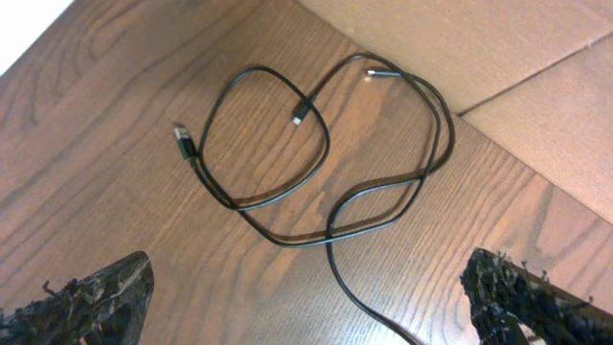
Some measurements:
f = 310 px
(1) Do you know how far the fingertips are from the plug at pixel (184, 142) in centimeters? Answer in JSON.
Solution: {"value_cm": 25.9}
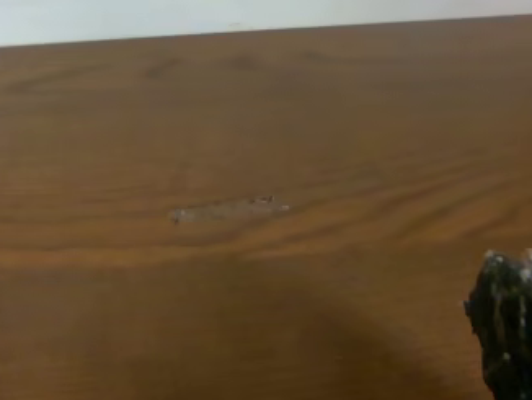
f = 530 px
(2) Do you know how far the fingertips are from the pale scuff at pixel (230, 211) in centimeters? Answer in JSON.
Solution: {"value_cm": 26.9}
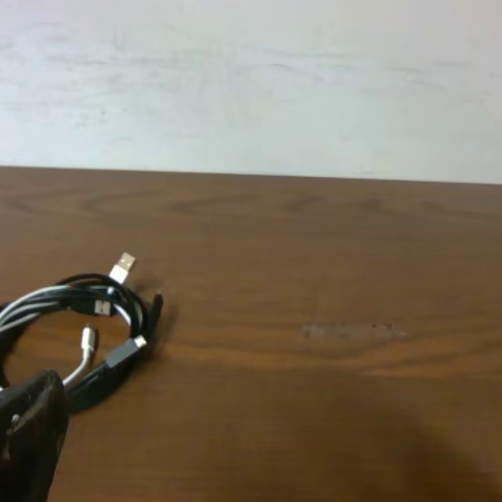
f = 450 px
(3) Do you know how far the fingertips are from the pale plug at pixel (124, 262) in centimeters? Answer in JSON.
Solution: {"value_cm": 31.7}
